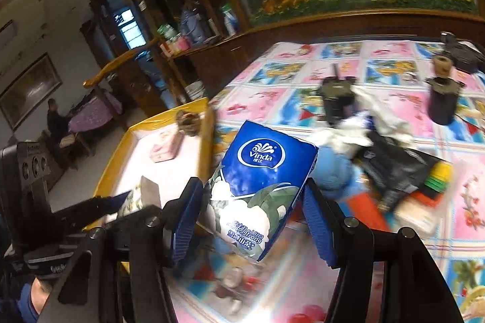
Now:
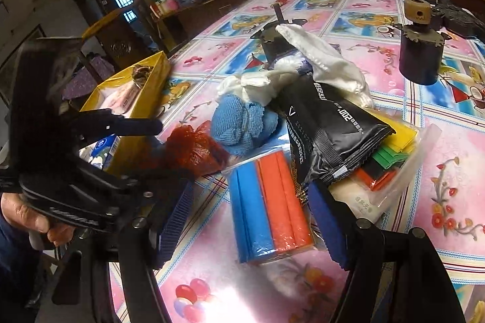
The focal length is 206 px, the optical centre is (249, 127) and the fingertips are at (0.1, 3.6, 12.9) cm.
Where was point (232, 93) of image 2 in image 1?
[327, 146]
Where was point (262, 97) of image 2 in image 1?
[352, 150]
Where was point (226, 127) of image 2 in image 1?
[327, 174]
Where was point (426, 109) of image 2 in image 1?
[451, 145]
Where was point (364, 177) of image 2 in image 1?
[423, 199]
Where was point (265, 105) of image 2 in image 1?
[350, 156]
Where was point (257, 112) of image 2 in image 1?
[344, 162]
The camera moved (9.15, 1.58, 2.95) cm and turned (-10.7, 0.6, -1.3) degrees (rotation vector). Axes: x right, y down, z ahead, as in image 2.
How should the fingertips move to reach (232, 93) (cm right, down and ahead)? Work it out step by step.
Same point in image 1: (327, 146)
Lens distortion: small
Without the rotation = (327, 146) rotated by (10.7, -0.6, 1.3) degrees = (324, 109)
Disparity in x = 324 − 232 = 92 px
Pixels from centre = 324 − 249 = 75 px
Depth = (focal length × move right − pixels from centre × move ahead) / disparity = (206 × 9.15 − 75 × 2.95) / 92 = (1884.9 − 221.25) / 92 = 1663.65 / 92 = 18.1 cm
Right of the camera = (x − centre x) × depth / focal length = (232 − 249) × 18.1 / 206 = -1.5 cm
Down from the camera = (y − centre y) × depth / focal length = (93 − 127) × 18.1 / 206 = -3.0 cm
From the fingertips = (right, down, depth) − fingertips = (-1.5, -3.0, 18.1) − (0.1, 3.6, 12.9) = (-1.6, -6.6, 5.2) cm
Between the fingers? no
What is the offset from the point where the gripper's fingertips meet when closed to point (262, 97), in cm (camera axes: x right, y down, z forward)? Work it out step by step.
Same point in image 1: (352, 150)
Lens distortion: too large to triangulate
Depth by eye ≈ 18.0 cm
Right of the camera = (x − centre x) × depth / focal length = (262 − 249) × 18.0 / 206 = 1.1 cm
Down from the camera = (y − centre y) × depth / focal length = (97 − 127) × 18.0 / 206 = -2.6 cm
From the fingertips = (right, down, depth) − fingertips = (1.1, -2.6, 18.0) − (0.1, 3.6, 12.9) = (1.0, -6.2, 5.1) cm
Between the fingers? no
